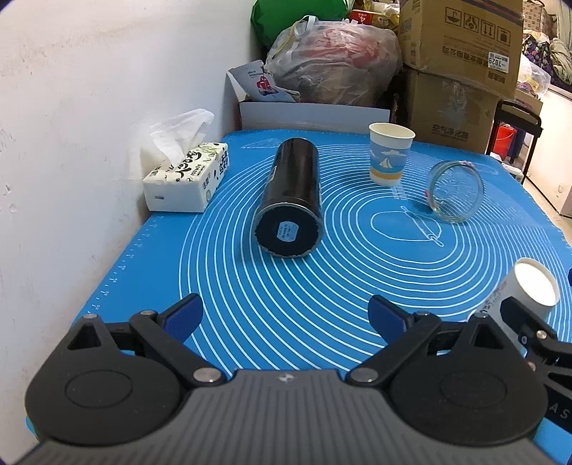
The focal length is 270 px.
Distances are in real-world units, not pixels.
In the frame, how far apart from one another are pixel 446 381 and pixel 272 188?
237 millimetres

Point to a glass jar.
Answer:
[454, 191]

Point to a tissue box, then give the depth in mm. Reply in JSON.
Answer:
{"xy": [186, 177], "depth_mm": 315}

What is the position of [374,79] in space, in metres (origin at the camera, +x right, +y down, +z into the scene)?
(0.220, -0.387, 0.569)

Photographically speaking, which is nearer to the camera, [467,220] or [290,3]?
[467,220]

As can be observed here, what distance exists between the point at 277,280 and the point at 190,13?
0.487m

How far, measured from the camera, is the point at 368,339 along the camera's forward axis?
0.200 metres

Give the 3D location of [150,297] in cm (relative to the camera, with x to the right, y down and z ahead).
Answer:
(-13.6, 6.5, 23.5)

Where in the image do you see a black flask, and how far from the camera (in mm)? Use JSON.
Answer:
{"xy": [291, 200], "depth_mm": 242}

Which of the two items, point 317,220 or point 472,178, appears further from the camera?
point 472,178

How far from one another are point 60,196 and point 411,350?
312 mm

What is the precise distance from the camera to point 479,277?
240 mm

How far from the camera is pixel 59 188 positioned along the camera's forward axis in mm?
198

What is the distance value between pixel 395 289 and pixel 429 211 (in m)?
0.160

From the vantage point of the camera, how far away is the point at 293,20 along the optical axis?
579mm

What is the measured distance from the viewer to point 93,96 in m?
0.215

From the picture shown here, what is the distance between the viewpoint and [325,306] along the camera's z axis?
22.9cm

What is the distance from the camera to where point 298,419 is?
0.045 m

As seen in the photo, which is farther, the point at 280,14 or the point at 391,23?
the point at 391,23

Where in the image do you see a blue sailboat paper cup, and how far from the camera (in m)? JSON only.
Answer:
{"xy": [390, 154], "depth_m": 0.353}

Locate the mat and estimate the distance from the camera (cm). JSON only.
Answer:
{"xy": [250, 286], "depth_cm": 24.9}

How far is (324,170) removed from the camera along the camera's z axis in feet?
1.418
